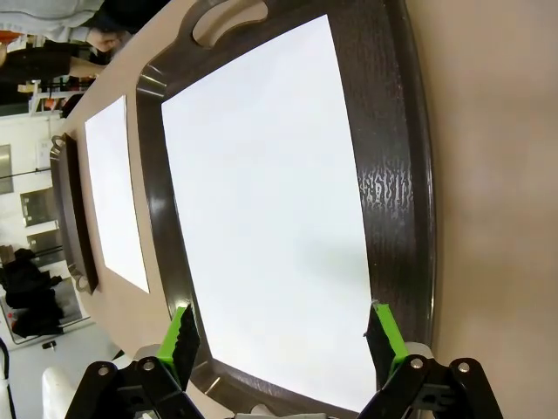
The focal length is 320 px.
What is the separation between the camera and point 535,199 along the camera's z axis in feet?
0.415

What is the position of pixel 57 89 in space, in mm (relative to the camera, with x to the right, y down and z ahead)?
(-2149, -1241, 2281)

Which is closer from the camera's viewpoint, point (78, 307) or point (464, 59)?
point (464, 59)

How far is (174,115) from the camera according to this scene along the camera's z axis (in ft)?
0.988

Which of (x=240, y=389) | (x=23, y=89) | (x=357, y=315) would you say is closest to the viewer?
(x=357, y=315)

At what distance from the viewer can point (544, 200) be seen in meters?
0.123

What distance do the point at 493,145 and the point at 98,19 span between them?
68.4 cm

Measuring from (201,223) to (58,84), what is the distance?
3126mm

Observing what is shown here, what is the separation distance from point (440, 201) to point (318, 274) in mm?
101

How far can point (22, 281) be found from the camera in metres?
2.953

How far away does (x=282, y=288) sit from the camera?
250mm

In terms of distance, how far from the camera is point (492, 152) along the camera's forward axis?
5.46 inches

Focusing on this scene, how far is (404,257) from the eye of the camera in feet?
0.583

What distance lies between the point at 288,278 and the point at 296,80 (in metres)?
0.148

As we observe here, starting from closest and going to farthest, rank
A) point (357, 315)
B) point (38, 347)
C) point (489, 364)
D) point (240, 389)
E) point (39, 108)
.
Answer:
point (489, 364), point (357, 315), point (240, 389), point (39, 108), point (38, 347)

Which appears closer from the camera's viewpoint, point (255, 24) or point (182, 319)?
point (182, 319)

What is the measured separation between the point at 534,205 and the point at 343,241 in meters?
0.122

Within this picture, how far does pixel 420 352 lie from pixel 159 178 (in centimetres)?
30.3

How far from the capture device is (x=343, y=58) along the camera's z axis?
17.7cm

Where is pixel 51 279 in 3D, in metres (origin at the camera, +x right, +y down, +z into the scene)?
(-3.065, 0.807, 3.338)

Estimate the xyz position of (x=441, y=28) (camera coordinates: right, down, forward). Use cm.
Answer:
(9.0, -10.7, 13.7)

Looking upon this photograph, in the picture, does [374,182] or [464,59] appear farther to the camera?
[374,182]

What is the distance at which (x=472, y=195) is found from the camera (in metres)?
0.150
